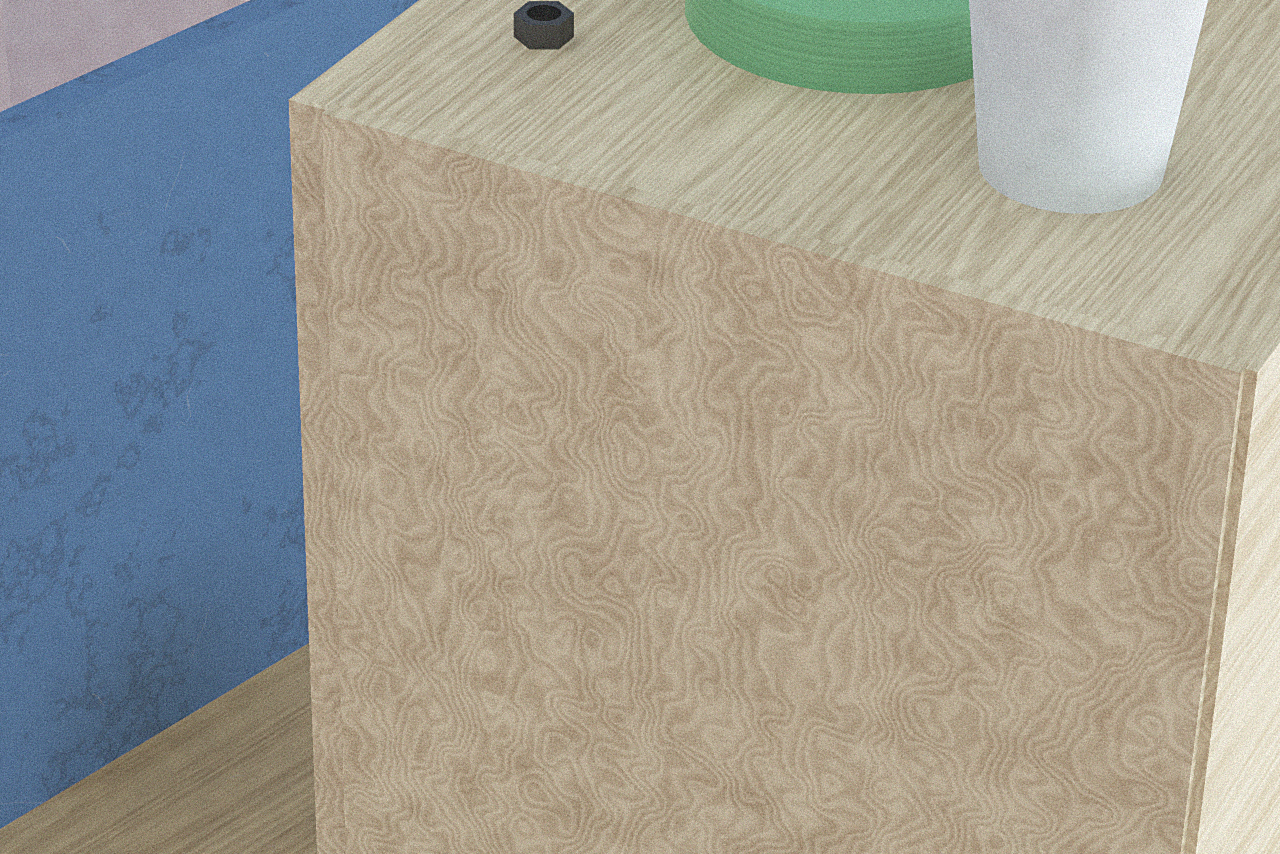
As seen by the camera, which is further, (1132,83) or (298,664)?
(298,664)

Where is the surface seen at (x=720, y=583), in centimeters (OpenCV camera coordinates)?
(2.4, 4.7, 111.9)

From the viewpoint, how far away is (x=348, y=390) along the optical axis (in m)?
1.154

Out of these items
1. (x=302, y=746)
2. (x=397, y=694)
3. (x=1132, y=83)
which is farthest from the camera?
(x=302, y=746)

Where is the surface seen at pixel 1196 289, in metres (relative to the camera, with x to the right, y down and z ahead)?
(0.153, -0.038, 1.030)

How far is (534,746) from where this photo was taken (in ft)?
3.908

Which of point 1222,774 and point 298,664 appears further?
point 298,664

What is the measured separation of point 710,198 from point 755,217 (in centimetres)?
1.6

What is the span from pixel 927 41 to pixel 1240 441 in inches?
6.95

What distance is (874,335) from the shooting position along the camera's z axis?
1046mm

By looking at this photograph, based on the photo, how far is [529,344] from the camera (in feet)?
3.640

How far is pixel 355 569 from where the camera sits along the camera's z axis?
119.1 centimetres

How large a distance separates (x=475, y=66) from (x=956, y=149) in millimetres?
150

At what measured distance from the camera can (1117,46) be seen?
1.028 metres

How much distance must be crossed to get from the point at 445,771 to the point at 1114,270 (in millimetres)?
306

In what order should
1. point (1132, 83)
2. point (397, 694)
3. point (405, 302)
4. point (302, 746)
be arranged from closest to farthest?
point (1132, 83) → point (405, 302) → point (397, 694) → point (302, 746)

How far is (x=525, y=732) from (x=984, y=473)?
21.0cm

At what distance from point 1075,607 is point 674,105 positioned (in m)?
0.193

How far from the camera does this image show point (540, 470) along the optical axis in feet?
3.714

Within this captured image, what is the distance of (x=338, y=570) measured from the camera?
3.921 feet

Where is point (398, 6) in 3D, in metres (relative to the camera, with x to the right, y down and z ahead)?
(-0.117, -0.204, 1.817)

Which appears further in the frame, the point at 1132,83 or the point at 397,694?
the point at 397,694

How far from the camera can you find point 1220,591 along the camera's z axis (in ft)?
3.400
